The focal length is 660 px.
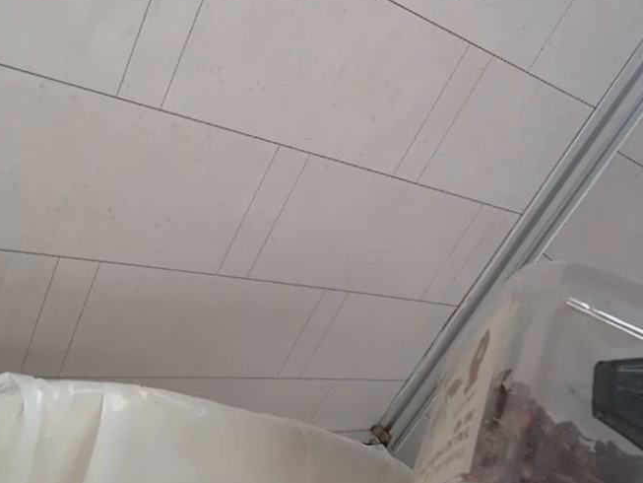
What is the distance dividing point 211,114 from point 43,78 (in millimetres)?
132

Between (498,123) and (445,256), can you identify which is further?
(445,256)

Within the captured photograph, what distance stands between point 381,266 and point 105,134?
356 millimetres

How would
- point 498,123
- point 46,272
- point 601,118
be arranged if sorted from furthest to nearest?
point 601,118 > point 498,123 > point 46,272

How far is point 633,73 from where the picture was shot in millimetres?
763

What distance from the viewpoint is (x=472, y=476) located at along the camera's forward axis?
0.203 metres

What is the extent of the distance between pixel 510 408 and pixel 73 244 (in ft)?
1.284

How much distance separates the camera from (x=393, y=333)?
820mm

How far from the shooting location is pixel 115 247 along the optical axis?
1.741ft

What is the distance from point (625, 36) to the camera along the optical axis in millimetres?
738

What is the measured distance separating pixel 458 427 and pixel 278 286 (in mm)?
447

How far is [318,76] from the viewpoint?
0.549 m

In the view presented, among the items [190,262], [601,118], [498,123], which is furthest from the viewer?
[601,118]

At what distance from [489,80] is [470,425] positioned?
0.498 m

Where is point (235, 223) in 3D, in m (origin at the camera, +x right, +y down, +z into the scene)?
(-0.081, -0.014, 0.588)

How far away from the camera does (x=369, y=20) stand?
0.548 metres

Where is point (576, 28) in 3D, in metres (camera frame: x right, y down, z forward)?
(0.235, -0.188, 0.690)

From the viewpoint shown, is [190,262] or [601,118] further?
[601,118]

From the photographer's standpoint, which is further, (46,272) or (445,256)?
(445,256)

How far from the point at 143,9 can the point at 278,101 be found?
0.137 meters

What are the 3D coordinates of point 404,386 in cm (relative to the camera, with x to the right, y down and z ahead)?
(10.2, 18.4, 90.3)

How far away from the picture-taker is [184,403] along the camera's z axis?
265mm

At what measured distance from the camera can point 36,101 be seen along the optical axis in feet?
1.414
